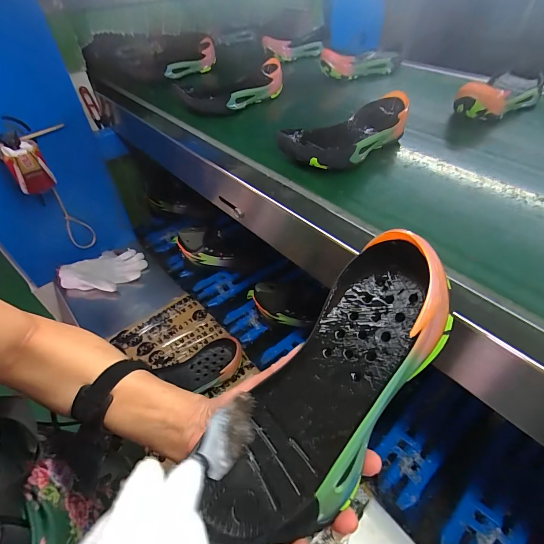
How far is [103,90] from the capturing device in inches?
28.98

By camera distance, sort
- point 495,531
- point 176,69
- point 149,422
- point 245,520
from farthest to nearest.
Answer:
point 176,69
point 495,531
point 149,422
point 245,520

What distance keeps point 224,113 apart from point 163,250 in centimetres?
50.0

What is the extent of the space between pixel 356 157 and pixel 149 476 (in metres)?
0.425

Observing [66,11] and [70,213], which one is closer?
[66,11]

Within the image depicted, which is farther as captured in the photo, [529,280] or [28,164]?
[28,164]

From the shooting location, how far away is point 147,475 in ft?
0.618

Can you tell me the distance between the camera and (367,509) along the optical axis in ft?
1.589

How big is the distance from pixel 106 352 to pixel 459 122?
2.156 ft

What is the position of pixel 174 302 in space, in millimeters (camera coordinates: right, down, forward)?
(-231, 73, 771)

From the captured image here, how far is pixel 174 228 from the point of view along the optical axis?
1020 millimetres

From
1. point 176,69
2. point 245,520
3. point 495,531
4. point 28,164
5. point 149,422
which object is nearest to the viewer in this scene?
point 245,520

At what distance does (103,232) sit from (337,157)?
26.56 inches

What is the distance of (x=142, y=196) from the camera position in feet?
3.144

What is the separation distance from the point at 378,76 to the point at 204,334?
71.2cm

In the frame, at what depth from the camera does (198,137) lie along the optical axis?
0.538m

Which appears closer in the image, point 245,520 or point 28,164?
point 245,520

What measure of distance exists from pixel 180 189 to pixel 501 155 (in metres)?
0.792

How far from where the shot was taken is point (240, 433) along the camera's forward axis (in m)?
0.246

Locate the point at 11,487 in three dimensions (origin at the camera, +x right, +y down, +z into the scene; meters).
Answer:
(-0.216, 0.179, 0.270)

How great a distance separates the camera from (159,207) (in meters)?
1.011

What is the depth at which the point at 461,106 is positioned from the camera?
1.840ft

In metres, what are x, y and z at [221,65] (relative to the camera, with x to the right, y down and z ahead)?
(-0.168, -0.693, 1.084)
